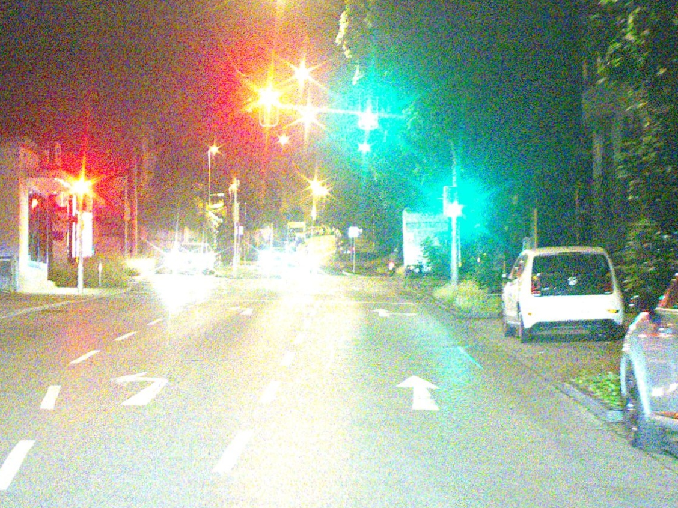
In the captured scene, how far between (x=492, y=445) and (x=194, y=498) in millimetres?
3977

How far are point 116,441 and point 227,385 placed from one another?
6.13m

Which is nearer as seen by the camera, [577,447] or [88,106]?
[577,447]

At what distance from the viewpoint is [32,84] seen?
217ft

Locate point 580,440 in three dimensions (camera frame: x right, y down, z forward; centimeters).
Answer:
(193, 148, 1646)

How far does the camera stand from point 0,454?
48.5 feet

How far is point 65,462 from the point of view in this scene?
1444 cm

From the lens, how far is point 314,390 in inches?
862

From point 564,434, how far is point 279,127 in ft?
141

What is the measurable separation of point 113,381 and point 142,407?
12.2 feet

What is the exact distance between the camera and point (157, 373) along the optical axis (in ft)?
78.8

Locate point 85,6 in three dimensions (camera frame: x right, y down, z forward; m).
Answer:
(-7.96, -7.71, 64.43)

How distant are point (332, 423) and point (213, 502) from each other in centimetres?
580

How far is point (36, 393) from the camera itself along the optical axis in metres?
20.6

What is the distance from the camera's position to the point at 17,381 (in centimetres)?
2257

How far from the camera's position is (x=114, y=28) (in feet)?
216

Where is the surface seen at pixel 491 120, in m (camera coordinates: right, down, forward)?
(3.56, -3.09, 48.17)

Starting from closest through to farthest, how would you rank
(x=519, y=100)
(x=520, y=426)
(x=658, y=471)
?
(x=658, y=471) < (x=520, y=426) < (x=519, y=100)

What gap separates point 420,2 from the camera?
4720 centimetres

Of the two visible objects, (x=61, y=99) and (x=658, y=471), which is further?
(x=61, y=99)

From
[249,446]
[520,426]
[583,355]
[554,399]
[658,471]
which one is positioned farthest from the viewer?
[583,355]

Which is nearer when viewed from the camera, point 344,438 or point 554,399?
point 344,438

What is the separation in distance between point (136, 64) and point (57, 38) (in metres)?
2.62
